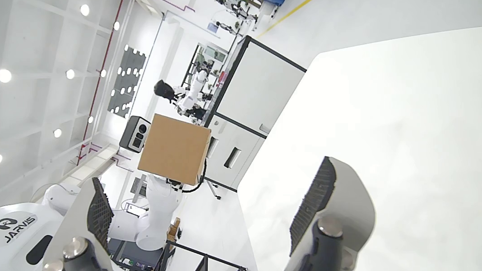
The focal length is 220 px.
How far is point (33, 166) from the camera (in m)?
4.533
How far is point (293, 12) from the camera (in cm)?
375.6
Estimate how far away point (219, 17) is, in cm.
552.0
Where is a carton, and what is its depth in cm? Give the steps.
Location: (173, 149)
Endpoints: (146, 140), (204, 158)
Apparent size = sqrt((204 - 146)**2 + (158 - 140)**2) = 61 px
Physical size ~ 8.4 cm
Depth = focal length * physical size / apparent size = 220 * 8.4 / 61 = 30.3 cm
